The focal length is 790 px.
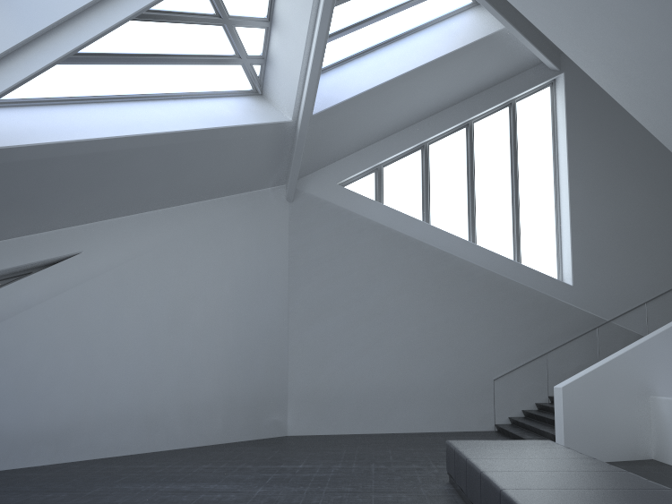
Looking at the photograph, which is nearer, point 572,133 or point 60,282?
point 60,282

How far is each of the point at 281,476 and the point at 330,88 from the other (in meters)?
9.73

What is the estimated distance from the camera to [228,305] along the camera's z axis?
56.6 feet

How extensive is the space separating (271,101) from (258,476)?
9.00 m

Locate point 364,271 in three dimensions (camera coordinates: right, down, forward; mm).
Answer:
(696, 486, 19560)

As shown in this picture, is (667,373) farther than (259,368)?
No

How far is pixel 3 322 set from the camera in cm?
1277

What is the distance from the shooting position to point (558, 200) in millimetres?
21663

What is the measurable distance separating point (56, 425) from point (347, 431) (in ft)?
24.6

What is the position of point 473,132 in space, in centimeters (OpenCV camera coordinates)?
(371, -321, 2140)

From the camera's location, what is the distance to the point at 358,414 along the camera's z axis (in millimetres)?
19020

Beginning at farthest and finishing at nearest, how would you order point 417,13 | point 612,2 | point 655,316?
point 655,316 → point 417,13 → point 612,2

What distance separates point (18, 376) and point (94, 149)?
12.9 ft

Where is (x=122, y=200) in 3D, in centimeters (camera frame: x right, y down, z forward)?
(-398, -95, 1490)

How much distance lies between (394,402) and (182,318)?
6.02 metres

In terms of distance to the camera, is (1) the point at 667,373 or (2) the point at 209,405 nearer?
(1) the point at 667,373

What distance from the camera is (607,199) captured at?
2146 cm

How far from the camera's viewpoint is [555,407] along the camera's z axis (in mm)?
13233

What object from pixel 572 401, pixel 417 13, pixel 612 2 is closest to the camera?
pixel 612 2

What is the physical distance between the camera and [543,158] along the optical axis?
21849 millimetres

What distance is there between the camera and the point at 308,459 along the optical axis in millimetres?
13798

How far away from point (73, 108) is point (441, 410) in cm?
1118

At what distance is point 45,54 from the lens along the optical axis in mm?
10939
